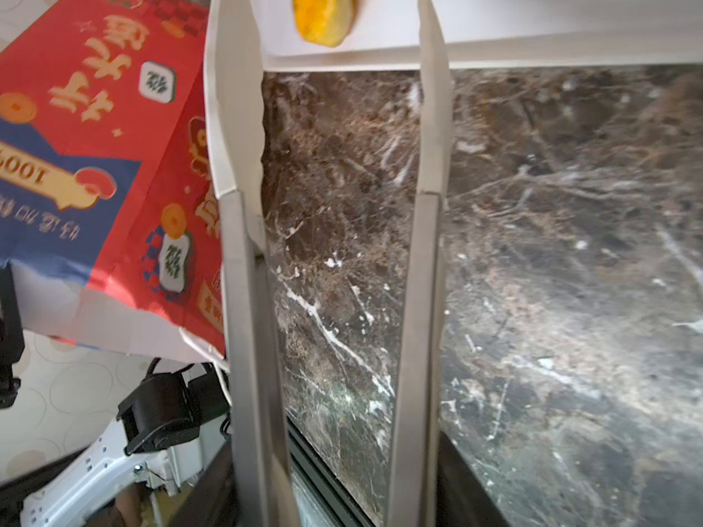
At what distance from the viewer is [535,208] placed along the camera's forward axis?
176 mm

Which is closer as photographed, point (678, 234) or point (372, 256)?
point (678, 234)

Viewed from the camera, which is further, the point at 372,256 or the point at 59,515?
the point at 59,515

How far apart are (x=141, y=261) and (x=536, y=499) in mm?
270

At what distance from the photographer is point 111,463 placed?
1.624 feet

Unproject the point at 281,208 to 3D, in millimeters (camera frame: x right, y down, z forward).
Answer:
(-70, -51, 365)

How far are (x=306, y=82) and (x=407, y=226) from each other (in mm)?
144

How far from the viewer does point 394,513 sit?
7.7 centimetres

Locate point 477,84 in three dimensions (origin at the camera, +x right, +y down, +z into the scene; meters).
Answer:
(0.062, -0.083, 0.183)

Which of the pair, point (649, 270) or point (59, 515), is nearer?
point (649, 270)

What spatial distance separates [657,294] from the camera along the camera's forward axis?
0.15 m

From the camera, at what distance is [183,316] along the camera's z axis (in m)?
0.27

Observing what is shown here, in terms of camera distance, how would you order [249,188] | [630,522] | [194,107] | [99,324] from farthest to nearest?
[99,324], [194,107], [630,522], [249,188]

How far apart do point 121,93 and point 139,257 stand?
0.12 meters

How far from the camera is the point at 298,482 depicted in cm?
46.8

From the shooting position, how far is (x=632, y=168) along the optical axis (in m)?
0.14

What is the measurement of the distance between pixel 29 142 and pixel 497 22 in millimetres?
288

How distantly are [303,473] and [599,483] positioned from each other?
0.35m

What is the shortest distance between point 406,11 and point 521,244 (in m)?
0.13

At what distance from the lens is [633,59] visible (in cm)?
13.4

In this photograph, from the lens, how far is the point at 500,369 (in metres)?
0.21

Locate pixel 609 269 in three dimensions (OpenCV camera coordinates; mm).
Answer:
(106, 2, 158)

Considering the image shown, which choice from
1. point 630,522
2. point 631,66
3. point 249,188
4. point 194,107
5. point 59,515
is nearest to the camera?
point 249,188
